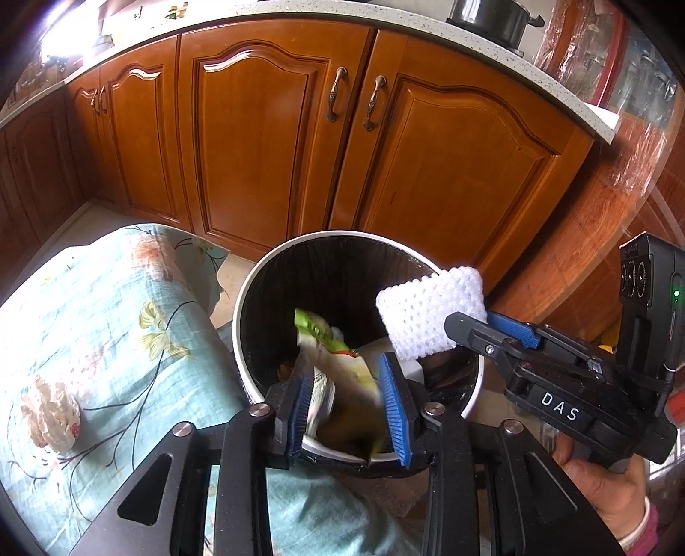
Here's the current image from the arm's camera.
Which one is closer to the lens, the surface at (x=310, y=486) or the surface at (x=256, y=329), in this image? The surface at (x=310, y=486)
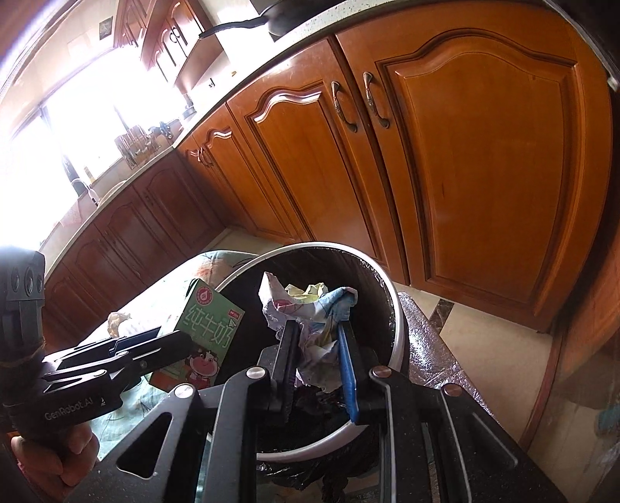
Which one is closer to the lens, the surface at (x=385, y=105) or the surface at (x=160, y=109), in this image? The surface at (x=385, y=105)
